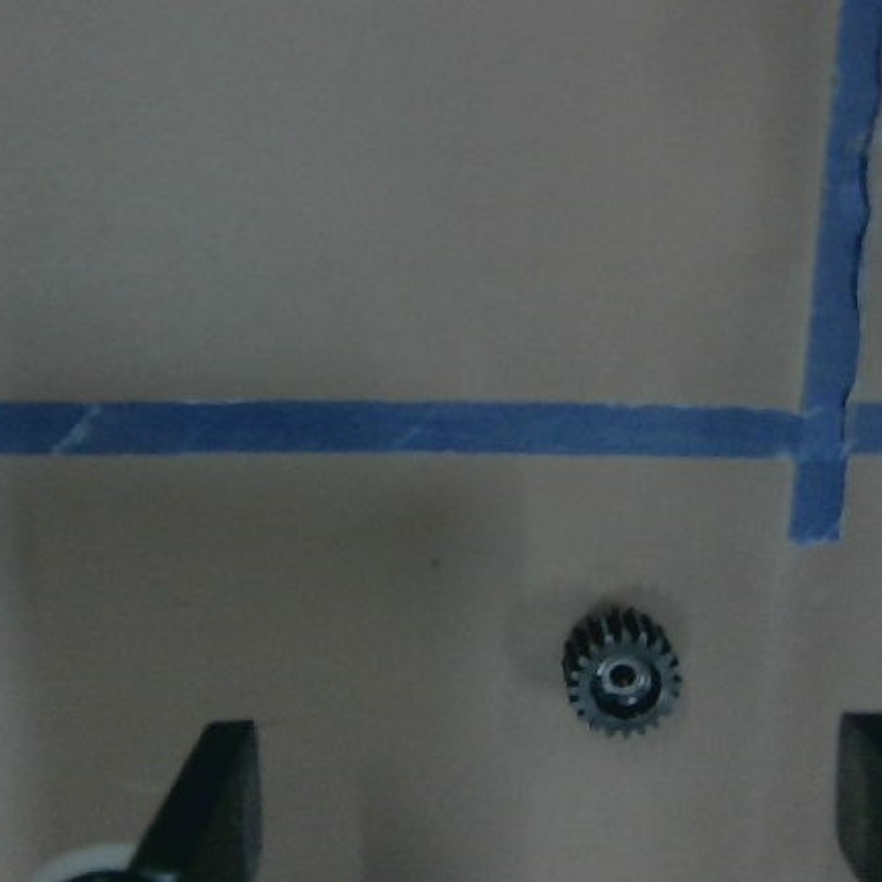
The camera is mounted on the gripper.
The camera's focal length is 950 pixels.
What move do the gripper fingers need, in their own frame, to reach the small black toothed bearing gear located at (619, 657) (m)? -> right: 0.016, up: 0.005 and forward: 0.021
